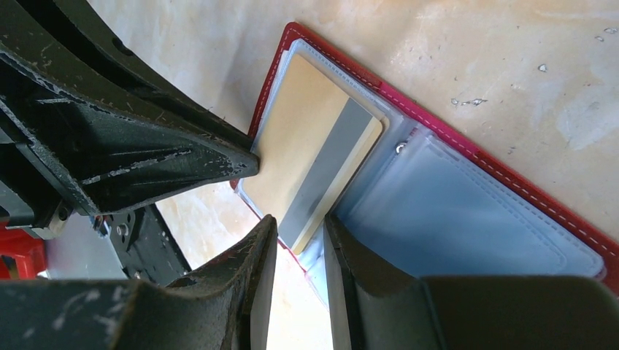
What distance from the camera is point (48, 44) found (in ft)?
0.35

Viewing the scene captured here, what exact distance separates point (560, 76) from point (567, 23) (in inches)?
0.56

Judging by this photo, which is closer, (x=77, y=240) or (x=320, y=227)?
(x=320, y=227)

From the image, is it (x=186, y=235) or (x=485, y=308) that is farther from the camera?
(x=186, y=235)

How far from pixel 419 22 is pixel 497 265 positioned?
0.296ft

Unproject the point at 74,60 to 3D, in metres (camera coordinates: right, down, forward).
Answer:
(-0.085, -0.042, 0.112)

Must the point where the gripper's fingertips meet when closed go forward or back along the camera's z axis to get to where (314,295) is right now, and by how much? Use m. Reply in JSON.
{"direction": "forward", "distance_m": 0.023}

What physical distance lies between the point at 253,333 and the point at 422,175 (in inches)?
3.16

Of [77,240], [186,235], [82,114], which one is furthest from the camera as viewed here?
[77,240]

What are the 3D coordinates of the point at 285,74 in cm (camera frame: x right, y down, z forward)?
(-1.2, -5.0, 15.3)

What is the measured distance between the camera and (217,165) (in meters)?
0.16

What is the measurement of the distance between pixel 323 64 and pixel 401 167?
0.06 m

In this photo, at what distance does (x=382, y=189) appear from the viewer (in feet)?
0.43

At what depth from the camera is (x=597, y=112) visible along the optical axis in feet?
0.29

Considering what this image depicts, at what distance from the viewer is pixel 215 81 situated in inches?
7.87

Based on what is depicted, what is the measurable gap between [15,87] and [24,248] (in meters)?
0.70

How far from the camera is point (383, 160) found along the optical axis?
0.422ft

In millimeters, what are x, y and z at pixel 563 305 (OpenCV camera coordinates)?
(26, 13, 32)

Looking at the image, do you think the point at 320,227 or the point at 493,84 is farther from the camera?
the point at 320,227

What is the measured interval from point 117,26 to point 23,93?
219 millimetres

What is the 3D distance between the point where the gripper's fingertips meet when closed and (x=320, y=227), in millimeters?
11

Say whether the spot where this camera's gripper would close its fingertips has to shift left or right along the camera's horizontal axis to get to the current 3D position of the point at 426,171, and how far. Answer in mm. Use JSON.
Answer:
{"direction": "right", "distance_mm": 48}

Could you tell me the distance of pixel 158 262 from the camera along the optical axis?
29.7cm

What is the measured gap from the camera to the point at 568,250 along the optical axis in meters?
0.10

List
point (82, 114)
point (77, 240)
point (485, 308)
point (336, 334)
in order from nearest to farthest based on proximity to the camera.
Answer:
point (485, 308) < point (336, 334) < point (82, 114) < point (77, 240)

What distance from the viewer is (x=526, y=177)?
10.0 centimetres

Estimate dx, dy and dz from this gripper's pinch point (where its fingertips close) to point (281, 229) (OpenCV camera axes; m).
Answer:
(-0.011, 0.007, 0.019)
